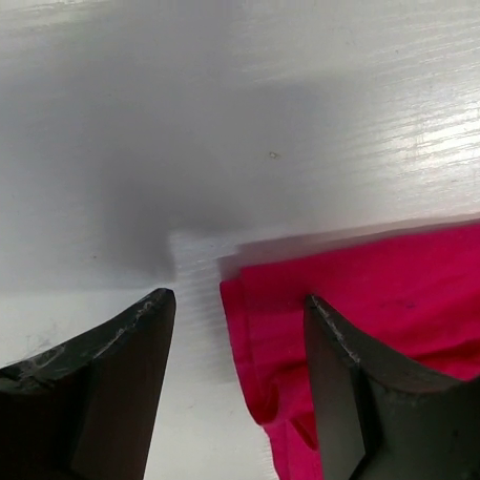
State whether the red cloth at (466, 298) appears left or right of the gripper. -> Going by the photo, right.
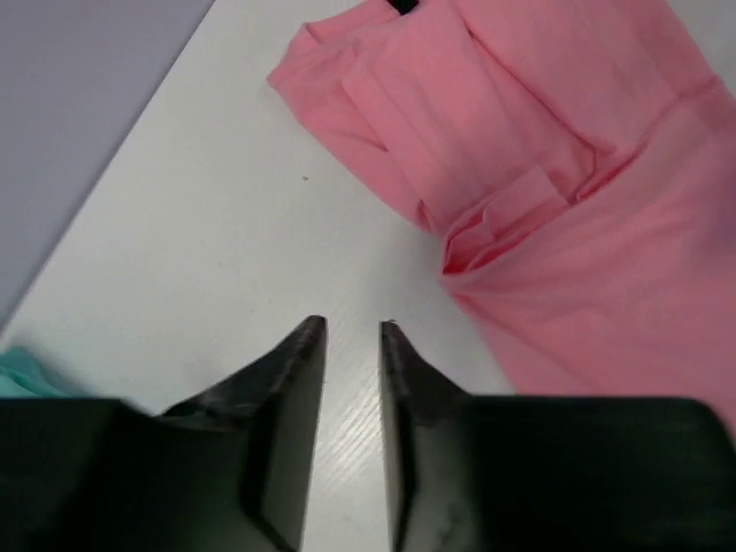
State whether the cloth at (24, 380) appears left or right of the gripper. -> Going by the photo, left.
